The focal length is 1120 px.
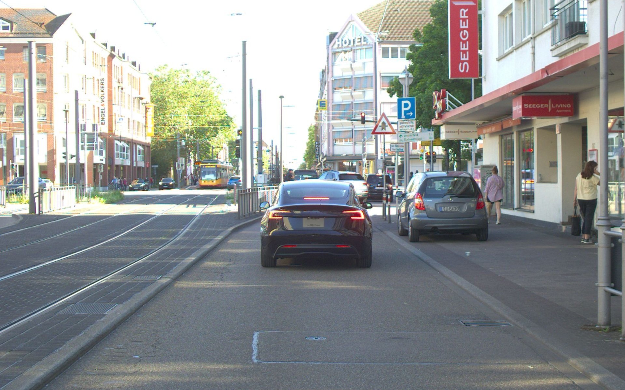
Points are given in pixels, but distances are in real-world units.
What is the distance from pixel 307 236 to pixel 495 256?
15.5ft

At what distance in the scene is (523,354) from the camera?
9594 mm

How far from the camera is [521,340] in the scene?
34.6 ft

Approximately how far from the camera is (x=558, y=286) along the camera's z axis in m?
15.2

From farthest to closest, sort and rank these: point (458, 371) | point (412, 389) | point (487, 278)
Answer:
point (487, 278) → point (458, 371) → point (412, 389)

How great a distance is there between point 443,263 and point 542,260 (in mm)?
1748

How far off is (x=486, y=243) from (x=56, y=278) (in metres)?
11.5

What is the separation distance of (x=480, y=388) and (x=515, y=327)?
349 cm

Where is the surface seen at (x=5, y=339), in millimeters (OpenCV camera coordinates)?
(-2717, 1317, 9938)

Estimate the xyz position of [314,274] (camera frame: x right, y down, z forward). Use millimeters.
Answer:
(64, 1298, 17543)

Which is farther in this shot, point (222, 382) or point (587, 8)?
point (587, 8)

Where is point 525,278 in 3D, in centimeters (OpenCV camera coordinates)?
(316, 128, 1639)

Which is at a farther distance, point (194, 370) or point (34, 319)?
point (34, 319)

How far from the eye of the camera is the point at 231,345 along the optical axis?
33.0 feet

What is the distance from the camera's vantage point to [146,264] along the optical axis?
60.6 ft

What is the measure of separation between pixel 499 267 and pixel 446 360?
9.24 metres

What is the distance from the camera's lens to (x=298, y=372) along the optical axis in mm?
8607

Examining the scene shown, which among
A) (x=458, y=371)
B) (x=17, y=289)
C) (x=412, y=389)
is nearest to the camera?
(x=412, y=389)

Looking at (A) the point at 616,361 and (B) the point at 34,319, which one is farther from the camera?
(B) the point at 34,319

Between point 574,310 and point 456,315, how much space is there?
4.36 feet

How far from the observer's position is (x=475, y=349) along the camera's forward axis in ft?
32.2

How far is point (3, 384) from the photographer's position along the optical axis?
7.72 m

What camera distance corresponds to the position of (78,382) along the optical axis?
8250mm
